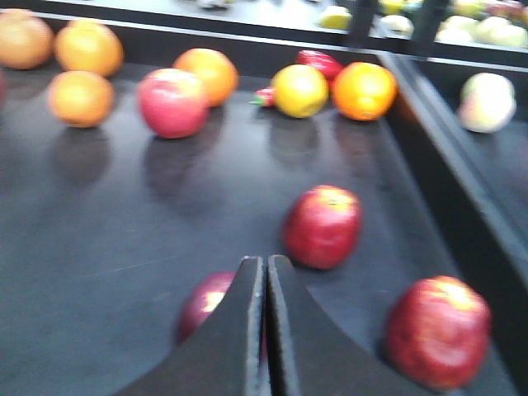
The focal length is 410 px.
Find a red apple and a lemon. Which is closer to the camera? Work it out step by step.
Red apple: pixel (439, 325), depth ≈ 30.0 cm
Lemon: pixel (299, 84), depth ≈ 64.1 cm
Compare the depths: 30.0 < 64.1
Closer to the camera: red apple
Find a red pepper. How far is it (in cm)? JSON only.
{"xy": [318, 59], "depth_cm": 74.9}
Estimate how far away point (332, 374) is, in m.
0.063
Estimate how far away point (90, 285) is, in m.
0.381
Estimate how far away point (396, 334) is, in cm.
32.5
